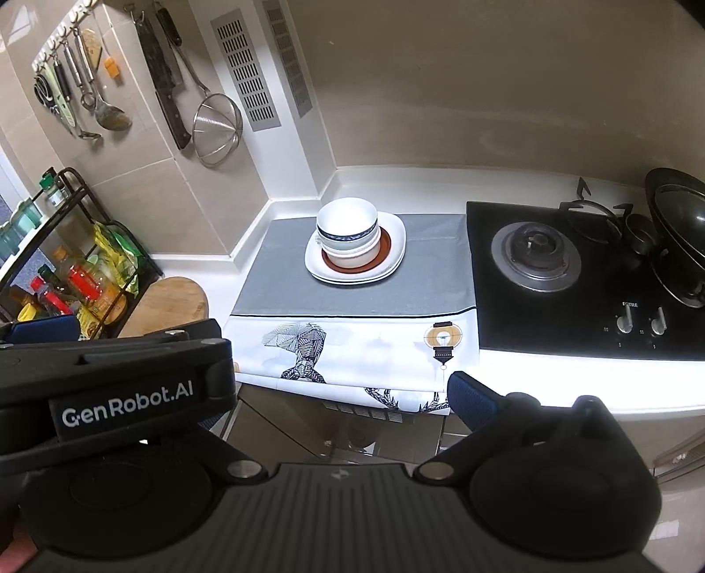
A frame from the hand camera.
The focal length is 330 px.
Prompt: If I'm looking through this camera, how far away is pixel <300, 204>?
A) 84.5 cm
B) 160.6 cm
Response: A

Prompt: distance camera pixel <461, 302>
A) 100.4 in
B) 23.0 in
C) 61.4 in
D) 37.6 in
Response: B

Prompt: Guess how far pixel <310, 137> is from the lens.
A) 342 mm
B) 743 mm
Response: B

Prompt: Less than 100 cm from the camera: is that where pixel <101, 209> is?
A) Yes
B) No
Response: A

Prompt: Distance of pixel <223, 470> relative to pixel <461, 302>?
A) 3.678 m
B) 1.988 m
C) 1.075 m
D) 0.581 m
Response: D

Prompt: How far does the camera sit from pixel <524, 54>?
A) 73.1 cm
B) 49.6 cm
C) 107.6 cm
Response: B

